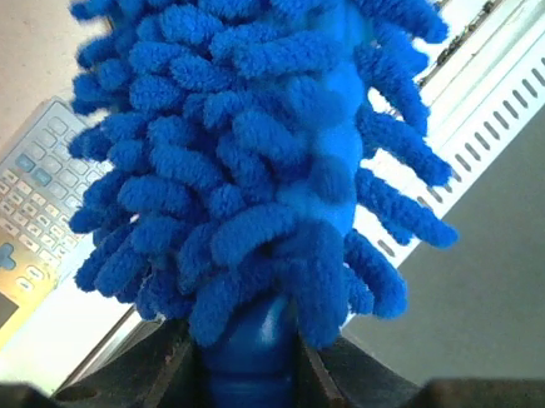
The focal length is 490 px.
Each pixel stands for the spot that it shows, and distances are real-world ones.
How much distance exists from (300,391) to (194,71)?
7.1 centimetres

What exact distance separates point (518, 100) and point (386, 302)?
34.1 centimetres

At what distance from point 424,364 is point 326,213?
337 mm

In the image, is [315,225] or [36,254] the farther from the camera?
[36,254]

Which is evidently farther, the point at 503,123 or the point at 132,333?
the point at 503,123

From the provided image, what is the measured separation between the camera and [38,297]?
0.317 m

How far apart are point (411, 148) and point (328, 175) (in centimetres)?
2.3

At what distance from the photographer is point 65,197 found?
315mm

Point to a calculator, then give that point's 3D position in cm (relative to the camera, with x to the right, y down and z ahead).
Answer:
[3,243], at (-17.4, 2.5, 30.9)

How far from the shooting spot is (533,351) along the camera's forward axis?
0.414 meters

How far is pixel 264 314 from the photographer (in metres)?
0.104

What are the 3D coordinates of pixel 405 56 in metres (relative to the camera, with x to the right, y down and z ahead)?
(0.031, -0.035, 0.120)

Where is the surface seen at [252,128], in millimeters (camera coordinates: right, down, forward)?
(-4, -15, 99)

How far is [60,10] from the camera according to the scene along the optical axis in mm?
321

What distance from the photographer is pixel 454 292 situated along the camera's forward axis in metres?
0.395

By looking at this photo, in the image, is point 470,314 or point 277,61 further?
point 470,314

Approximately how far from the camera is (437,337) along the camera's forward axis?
39.5 cm

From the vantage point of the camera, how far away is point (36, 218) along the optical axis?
31.2 cm
